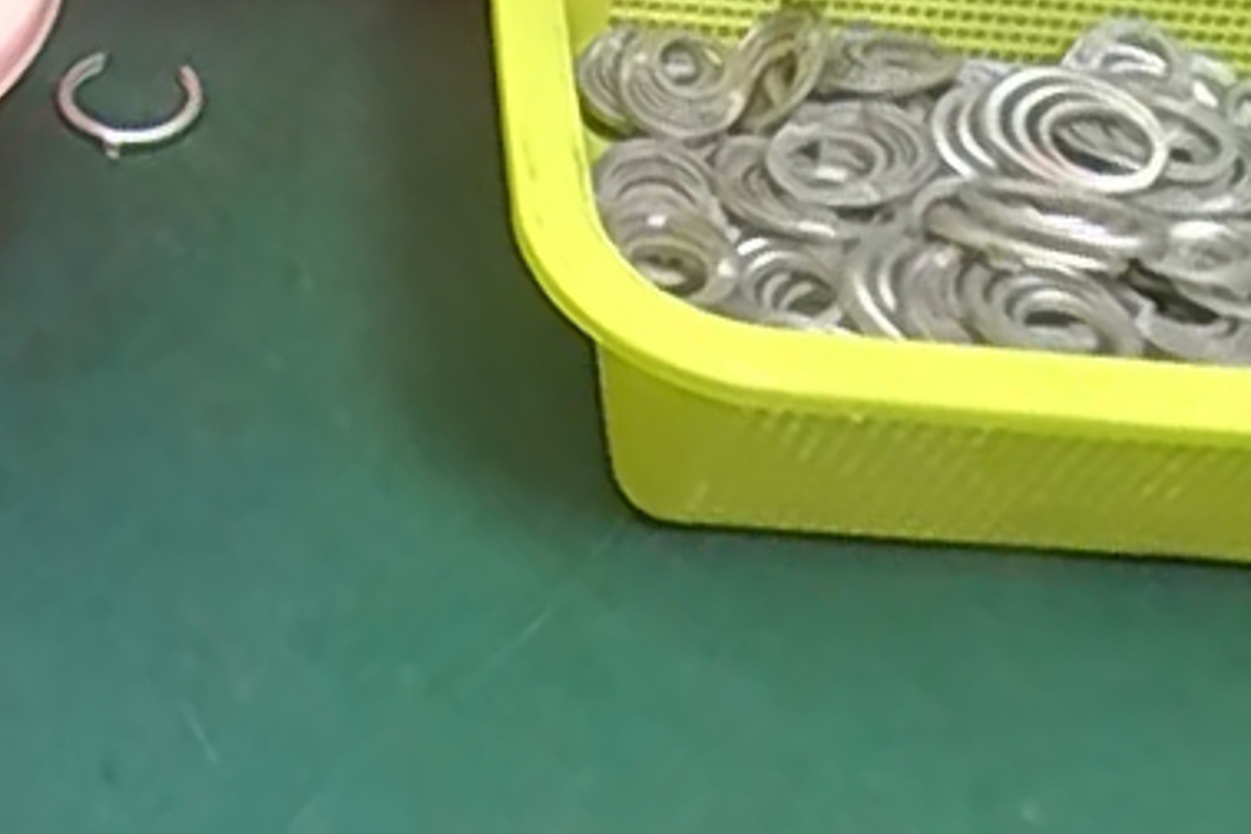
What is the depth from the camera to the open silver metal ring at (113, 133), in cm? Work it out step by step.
Edges: (55, 103), (204, 103)
Physical size across the view: about 3.3 cm
Size in the image = 204 - 55 = 149 px
Focal length: about 1870 px
Depth = focal length * physical size / size in the image = 1870 * 3.3 / 149 = 41.4 cm
